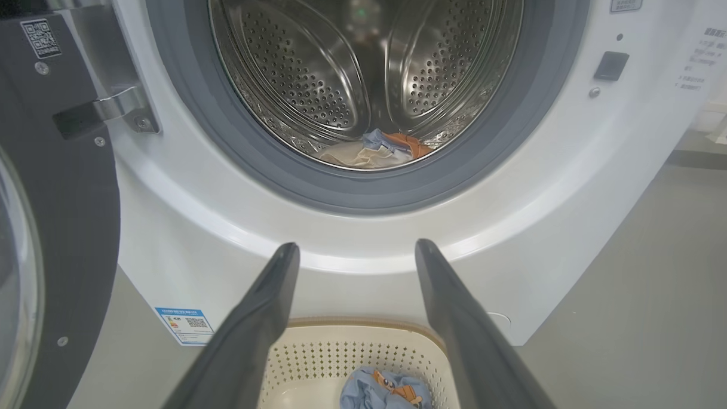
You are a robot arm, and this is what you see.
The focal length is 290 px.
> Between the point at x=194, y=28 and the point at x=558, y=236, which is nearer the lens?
The point at x=194, y=28 is the nearer one.
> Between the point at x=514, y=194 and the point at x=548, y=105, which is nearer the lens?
The point at x=548, y=105 is the nearer one.
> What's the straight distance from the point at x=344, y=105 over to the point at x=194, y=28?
39.9 centimeters or so.
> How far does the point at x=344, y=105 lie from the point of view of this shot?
It's about 61.0 centimeters away.
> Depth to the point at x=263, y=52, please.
Roughly 53.6 centimeters from the viewpoint.
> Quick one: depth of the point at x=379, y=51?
The point at x=379, y=51 sits about 53.9 centimeters away.
